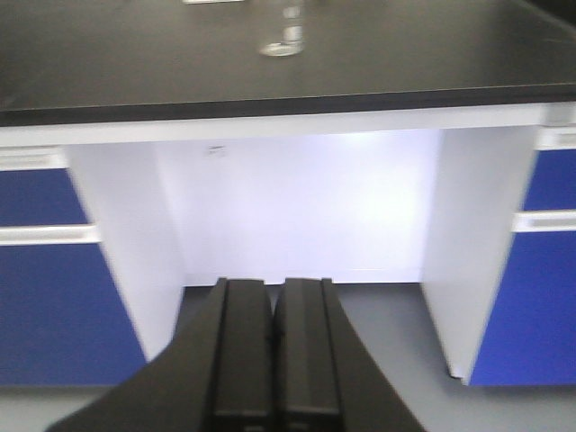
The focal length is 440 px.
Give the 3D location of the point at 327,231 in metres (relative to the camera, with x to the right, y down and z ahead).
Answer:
(0.130, 0.093, 1.161)

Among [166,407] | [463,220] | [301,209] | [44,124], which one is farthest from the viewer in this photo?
[301,209]

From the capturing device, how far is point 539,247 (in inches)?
28.42

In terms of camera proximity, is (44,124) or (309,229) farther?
(309,229)

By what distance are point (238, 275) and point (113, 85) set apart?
2.432ft

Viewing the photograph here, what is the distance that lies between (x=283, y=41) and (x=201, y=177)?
0.471m

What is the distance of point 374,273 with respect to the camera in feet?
4.059

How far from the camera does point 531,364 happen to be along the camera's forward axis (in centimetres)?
89.1

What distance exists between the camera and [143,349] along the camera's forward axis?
0.908 meters

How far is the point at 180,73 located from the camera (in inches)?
25.40

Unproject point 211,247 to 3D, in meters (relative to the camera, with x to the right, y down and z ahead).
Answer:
(-0.177, 0.140, 1.201)

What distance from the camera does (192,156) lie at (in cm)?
103.9

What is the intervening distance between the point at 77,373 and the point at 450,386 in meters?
0.820

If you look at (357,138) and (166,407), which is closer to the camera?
(166,407)

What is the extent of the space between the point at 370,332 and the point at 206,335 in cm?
114.0

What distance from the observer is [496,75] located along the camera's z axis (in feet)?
1.979

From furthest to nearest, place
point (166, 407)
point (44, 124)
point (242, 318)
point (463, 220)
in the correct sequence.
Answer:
point (463, 220), point (44, 124), point (242, 318), point (166, 407)

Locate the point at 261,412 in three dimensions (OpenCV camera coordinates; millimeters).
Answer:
(-3, 35, 73)

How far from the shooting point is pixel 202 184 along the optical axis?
42.76 inches

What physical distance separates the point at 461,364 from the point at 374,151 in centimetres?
50.8

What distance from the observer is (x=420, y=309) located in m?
1.197

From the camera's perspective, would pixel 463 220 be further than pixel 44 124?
Yes

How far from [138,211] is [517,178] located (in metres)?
0.691
